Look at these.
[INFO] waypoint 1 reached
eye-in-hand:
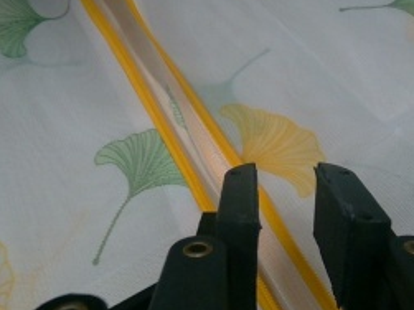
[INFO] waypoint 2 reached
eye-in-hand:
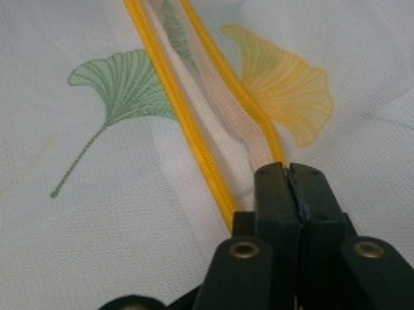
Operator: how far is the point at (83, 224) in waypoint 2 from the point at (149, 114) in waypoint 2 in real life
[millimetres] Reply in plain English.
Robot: The distance is about 42 millimeters.
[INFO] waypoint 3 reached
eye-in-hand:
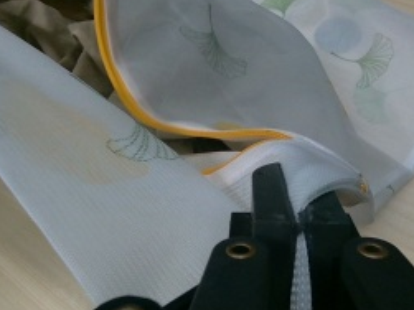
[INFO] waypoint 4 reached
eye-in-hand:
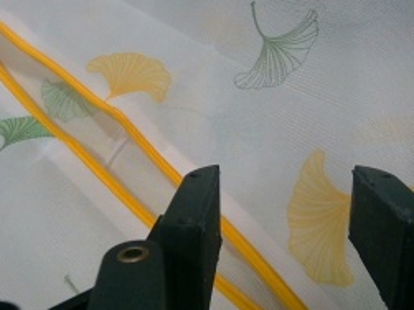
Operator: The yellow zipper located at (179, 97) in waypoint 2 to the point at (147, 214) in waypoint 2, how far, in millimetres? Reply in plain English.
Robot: About 42 millimeters apart.
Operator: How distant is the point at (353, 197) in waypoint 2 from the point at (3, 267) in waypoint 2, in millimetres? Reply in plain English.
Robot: Best guess: 108 millimeters.
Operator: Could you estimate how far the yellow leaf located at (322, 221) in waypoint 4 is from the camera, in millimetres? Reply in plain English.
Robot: Somewhere near 159 millimeters.
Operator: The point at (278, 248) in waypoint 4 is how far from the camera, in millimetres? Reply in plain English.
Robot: Depth: 157 millimeters.
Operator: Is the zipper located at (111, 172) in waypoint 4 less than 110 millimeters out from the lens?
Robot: No.
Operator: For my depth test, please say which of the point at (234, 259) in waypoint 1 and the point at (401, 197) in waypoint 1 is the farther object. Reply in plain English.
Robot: It would be the point at (401, 197) in waypoint 1.
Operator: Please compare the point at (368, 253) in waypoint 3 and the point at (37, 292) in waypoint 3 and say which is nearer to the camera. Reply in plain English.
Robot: I'd say the point at (368, 253) in waypoint 3.
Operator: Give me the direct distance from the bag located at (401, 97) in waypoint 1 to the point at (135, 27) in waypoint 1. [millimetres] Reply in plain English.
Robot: 141 millimeters
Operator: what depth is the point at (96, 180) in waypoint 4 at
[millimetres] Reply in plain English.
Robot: It's 199 millimeters away.
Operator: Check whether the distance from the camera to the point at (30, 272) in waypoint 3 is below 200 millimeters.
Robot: No.
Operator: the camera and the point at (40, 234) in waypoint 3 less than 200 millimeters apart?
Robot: No.
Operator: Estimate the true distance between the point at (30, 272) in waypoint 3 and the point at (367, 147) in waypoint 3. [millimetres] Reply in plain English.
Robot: Best guess: 337 millimeters.
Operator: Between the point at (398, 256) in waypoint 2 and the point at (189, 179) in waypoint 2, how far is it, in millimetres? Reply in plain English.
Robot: Around 68 millimeters, point to point.
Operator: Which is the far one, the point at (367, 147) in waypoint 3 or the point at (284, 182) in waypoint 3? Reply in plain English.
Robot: The more distant is the point at (367, 147) in waypoint 3.
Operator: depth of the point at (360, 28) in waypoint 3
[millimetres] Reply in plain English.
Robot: That's 366 millimeters.
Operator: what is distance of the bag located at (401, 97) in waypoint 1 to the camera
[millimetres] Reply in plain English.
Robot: It's roughly 154 millimeters from the lens.
